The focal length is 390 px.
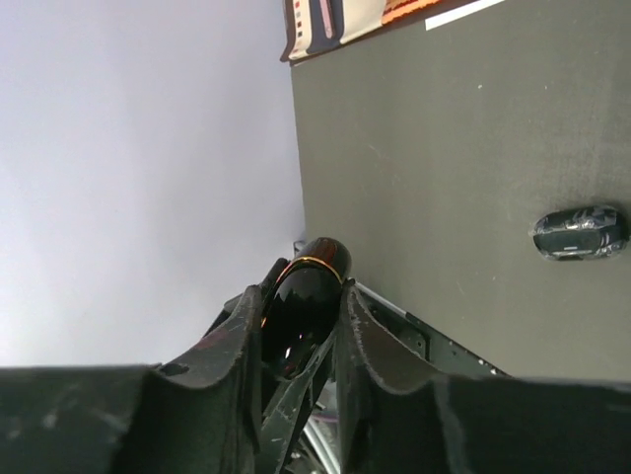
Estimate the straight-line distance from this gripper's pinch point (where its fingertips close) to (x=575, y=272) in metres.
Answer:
0.273

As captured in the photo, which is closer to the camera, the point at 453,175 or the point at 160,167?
the point at 453,175

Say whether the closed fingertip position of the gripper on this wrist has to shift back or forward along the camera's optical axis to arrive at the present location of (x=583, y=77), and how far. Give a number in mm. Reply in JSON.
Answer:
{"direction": "forward", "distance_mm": 128}

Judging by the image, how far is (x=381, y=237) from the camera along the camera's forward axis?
0.548 meters

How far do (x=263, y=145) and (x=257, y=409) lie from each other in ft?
2.216

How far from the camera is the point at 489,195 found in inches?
14.61

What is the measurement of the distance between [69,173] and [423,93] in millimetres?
535

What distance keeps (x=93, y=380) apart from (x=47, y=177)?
68.5 cm

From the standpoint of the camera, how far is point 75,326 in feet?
2.164

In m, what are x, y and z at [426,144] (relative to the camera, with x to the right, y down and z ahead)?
(0.124, -0.106, 0.430)

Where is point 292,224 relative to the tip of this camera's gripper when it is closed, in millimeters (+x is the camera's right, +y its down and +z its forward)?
(-44, -52, 650)

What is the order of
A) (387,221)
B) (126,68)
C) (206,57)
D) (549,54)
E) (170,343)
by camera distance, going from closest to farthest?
(549,54) → (387,221) → (126,68) → (206,57) → (170,343)

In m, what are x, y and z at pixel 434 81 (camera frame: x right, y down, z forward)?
(0.124, -0.165, 0.399)

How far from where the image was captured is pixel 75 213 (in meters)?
0.615

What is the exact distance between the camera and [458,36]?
0.359 m

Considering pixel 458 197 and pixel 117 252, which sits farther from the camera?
pixel 117 252

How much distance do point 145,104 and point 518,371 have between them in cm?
63.9

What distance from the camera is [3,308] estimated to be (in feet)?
1.978

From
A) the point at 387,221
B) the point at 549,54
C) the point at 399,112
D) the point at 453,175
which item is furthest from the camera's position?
the point at 387,221

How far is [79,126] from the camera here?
0.586 meters

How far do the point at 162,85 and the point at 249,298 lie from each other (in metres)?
0.614

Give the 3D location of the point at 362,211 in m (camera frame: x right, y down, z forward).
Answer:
(0.070, -0.042, 0.575)

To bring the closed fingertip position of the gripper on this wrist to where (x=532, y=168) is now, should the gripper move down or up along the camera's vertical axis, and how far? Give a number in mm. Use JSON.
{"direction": "up", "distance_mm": 81}

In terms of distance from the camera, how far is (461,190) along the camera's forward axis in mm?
400

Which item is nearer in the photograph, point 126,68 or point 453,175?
point 453,175

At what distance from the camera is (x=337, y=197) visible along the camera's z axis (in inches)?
24.87

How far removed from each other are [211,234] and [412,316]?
0.401 meters
